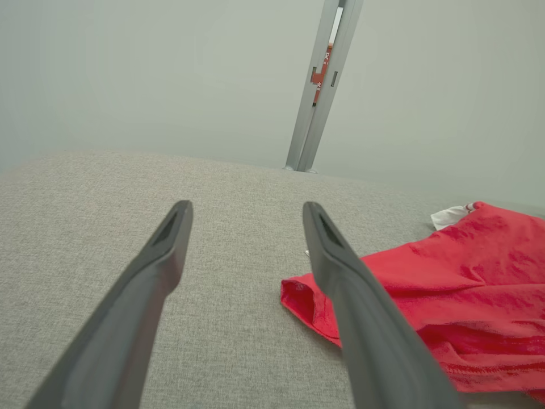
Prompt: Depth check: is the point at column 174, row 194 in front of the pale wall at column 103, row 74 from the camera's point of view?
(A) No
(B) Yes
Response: (B)

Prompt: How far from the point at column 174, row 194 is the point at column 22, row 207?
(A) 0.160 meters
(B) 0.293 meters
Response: (A)

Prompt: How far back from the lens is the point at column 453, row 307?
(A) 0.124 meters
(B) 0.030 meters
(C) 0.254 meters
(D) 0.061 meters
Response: (C)

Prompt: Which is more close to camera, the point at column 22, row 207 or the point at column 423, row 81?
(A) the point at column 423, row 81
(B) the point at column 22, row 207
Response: (B)

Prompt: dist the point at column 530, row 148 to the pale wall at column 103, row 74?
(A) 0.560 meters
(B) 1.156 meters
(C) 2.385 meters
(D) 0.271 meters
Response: (B)

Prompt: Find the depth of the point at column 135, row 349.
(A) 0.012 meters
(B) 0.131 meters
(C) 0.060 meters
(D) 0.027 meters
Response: (C)

